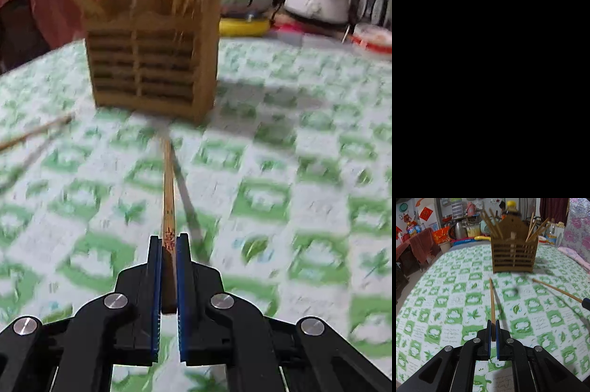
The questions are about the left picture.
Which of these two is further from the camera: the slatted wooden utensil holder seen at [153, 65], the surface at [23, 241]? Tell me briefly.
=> The slatted wooden utensil holder seen at [153, 65] sits farther back.
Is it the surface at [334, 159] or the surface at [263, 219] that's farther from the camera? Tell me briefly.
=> The surface at [334, 159] is more distant.
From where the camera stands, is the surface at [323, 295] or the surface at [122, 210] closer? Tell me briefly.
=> The surface at [323, 295] is nearer the lens.
